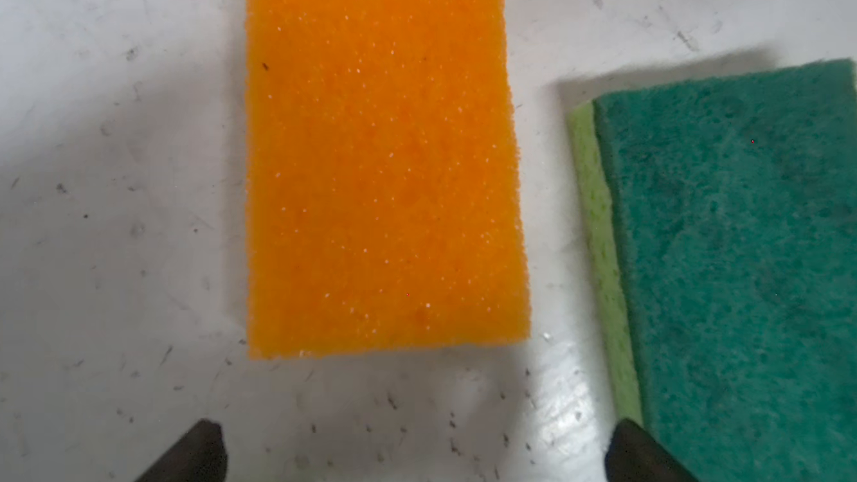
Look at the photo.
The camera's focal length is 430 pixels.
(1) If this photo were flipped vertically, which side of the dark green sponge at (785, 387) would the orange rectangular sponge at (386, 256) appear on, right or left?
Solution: left
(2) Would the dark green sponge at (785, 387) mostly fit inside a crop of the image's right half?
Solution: yes
